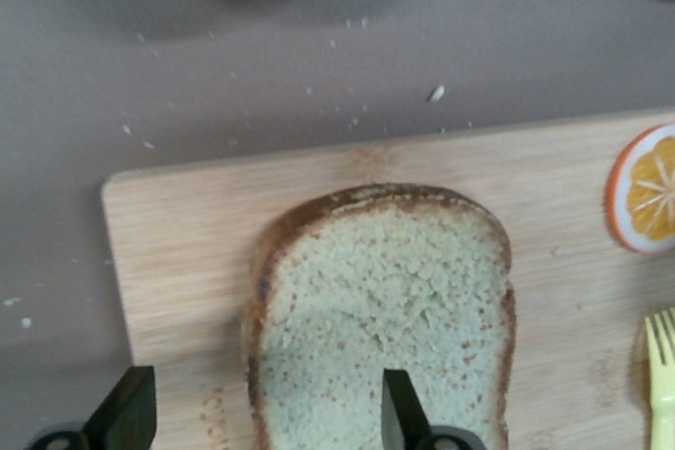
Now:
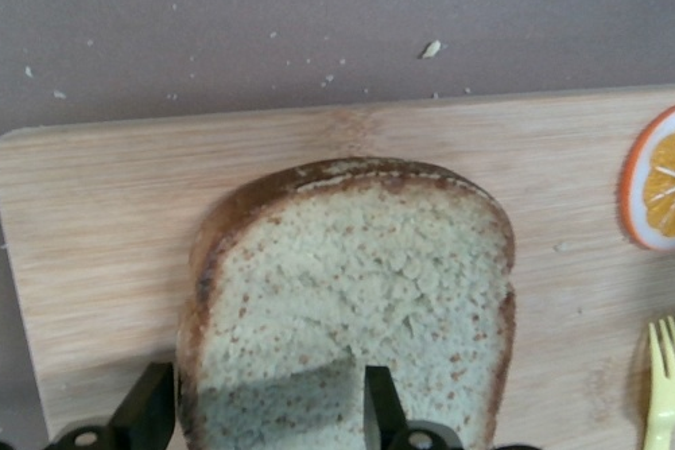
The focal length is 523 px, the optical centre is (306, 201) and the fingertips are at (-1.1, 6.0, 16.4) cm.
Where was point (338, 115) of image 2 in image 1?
[362, 151]
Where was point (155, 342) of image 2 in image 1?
[223, 334]
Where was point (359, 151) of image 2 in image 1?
[379, 179]
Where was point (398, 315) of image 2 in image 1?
[416, 310]
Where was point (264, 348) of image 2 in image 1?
[310, 336]
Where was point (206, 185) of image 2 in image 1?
[262, 210]
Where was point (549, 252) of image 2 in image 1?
[546, 256]
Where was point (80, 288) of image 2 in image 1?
[167, 292]
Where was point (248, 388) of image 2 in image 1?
[298, 368]
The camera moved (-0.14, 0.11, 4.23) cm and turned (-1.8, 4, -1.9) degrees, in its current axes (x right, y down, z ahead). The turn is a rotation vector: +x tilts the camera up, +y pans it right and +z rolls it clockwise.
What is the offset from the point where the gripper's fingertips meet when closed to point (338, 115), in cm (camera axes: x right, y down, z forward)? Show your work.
In image 1: (362, 151)
Lens distortion: small
Without the rotation = (362, 151) rotated by (1.8, -4, 1.9) degrees = (327, 136)
Shift in y = 136 - 115 = 21 px
Pixels from centre = 136 - 201 = -65 px
Depth = (focal length * move down - pixels from centre * move ahead) / shift = (523 * 0.11 - (-65) * 4.23) / 21 = (57.53 - (-274.95)) / 21 = 332.48 / 21 = 15.8 cm
Right of the camera = (x - centre x) * depth / focal length = (338 - 306) * 15.8 / 523 = 1.0 cm
Down from the camera = (y - centre y) * depth / focal length = (115 - 201) * 15.8 / 523 = -2.6 cm
From the fingertips = (right, down, depth) - fingertips = (1.0, -2.6, 15.8) - (-1.1, 6.0, 16.4) = (2.1, -8.6, -0.6) cm
Between the fingers? no
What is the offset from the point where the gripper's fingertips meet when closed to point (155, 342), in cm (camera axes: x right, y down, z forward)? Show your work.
In image 1: (223, 334)
Lens distortion: small
Without the rotation = (223, 334) rotated by (1.8, -4, 1.9) degrees = (182, 315)
Shift in x = 182 - 155 = 27 px
Pixels from centre = 182 - 306 = -124 px
Depth = (focal length * move right - pixels from centre * move ahead) / shift = (523 * (-0.14) - (-124) * 4.23) / 27 = (-73.22 - (-524.52)) / 27 = 451.3 / 27 = 16.7 cm
Right of the camera = (x - centre x) * depth / focal length = (155 - 306) * 16.7 / 523 = -4.8 cm
Down from the camera = (y - centre y) * depth / focal length = (342 - 201) * 16.7 / 523 = 4.5 cm
From the fingertips = (right, down, depth) - fingertips = (-4.8, 4.5, 16.7) - (-1.1, 6.0, 16.4) = (-3.7, -1.5, 0.3) cm
Between the fingers? maybe
